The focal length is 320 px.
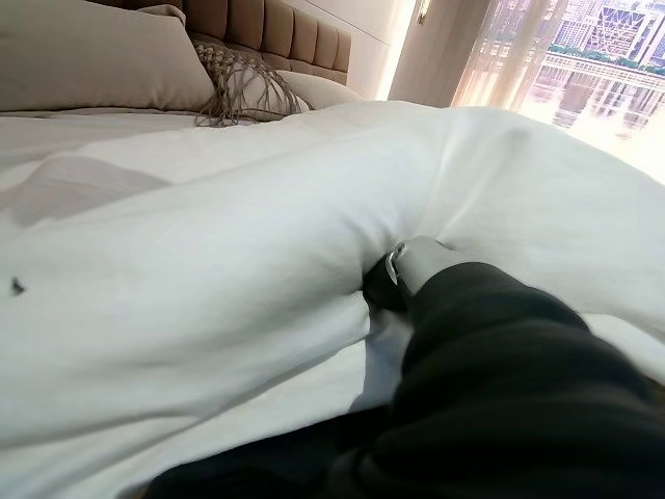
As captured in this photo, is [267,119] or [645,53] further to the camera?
[645,53]

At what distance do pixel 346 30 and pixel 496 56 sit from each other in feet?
3.288

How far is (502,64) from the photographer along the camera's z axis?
201.0 centimetres

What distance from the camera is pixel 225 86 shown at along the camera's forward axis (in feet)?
3.173

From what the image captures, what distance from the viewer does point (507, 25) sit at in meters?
1.920

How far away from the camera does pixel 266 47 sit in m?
1.398

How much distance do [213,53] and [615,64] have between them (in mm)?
2067

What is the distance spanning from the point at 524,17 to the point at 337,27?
1130mm

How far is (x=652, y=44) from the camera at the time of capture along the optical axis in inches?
63.54

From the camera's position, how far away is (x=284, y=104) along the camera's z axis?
109.3 cm

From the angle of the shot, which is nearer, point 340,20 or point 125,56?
point 125,56

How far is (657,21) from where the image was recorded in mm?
1568

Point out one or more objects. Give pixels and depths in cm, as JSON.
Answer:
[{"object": "padded headboard", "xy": [281, 26], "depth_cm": 139.6}, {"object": "fringed cushion", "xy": [244, 88], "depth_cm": 99.4}, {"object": "beige pillow", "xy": [94, 52], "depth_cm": 72.4}]

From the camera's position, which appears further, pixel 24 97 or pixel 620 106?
pixel 620 106

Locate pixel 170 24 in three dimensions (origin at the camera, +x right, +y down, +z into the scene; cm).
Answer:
(-45.4, -67.0, 96.2)

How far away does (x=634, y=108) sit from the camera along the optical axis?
175.6 cm

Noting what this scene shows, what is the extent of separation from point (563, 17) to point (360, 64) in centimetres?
112.5

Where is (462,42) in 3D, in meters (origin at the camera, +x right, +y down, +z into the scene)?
(0.871, -1.316, 2.046)
